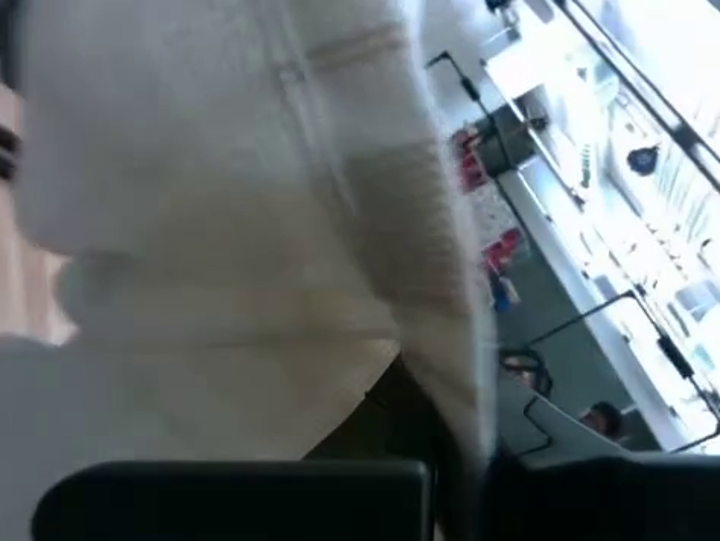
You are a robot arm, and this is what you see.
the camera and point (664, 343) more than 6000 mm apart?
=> no
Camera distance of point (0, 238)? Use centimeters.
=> Roughly 61 cm.
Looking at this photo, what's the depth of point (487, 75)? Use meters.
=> Roughly 4.71 m from the viewpoint.
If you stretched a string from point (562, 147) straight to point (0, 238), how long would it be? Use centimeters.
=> Close to 461 cm.
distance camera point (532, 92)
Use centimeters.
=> Its depth is about 456 cm.
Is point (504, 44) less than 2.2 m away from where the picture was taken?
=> no
